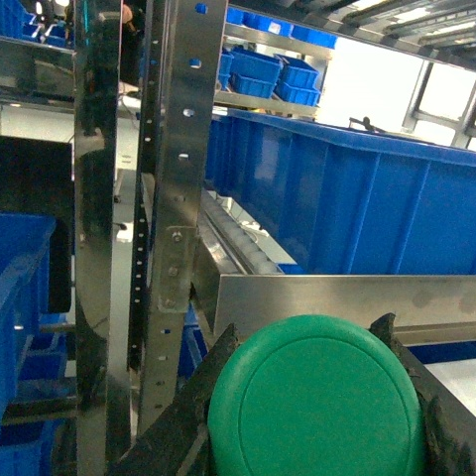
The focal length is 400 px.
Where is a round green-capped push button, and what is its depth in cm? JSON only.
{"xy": [313, 399], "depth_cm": 6.7}
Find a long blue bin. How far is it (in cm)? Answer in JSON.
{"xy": [353, 202], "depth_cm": 40.4}
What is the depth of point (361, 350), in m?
0.069
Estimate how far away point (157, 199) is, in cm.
44.6
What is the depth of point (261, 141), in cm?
62.8
